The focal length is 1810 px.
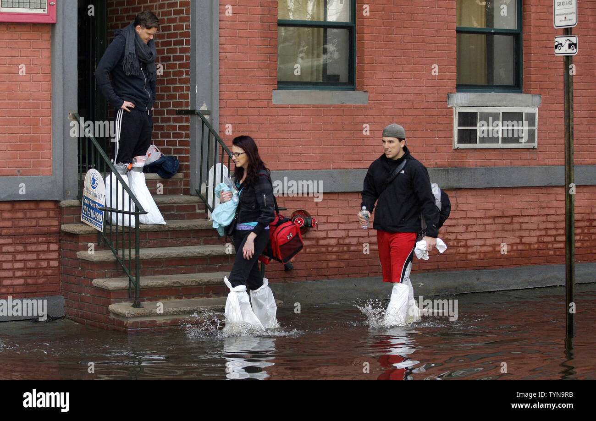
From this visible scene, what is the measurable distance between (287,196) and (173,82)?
6.05 ft

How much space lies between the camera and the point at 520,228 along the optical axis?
2247cm

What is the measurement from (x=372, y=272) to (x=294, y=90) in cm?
239

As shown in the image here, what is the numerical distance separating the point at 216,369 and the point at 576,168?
1030 centimetres

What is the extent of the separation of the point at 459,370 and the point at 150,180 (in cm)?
726

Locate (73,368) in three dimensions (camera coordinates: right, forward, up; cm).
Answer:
(-170, 1374, -120)

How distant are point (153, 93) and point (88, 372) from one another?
6.05 meters

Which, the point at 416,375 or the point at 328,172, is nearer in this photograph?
the point at 416,375

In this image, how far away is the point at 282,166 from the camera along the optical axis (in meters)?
20.1

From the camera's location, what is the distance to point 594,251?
23344 millimetres

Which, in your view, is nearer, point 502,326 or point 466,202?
point 502,326

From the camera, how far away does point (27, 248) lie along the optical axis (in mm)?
18141

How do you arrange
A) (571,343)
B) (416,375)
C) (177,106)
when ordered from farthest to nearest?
(177,106), (571,343), (416,375)

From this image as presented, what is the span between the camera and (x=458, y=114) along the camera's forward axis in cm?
2175

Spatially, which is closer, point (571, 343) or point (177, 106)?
point (571, 343)

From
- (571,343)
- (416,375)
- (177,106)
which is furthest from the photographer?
(177,106)

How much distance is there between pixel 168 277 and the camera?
17.7m

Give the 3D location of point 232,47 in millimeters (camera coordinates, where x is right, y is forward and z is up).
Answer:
(-712, 19625, 1762)

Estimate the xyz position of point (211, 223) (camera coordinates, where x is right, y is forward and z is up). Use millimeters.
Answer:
(-904, 18969, -139)

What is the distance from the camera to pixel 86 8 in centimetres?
2166

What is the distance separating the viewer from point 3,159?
699 inches

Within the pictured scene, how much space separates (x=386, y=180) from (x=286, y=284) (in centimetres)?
350

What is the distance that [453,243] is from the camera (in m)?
21.7
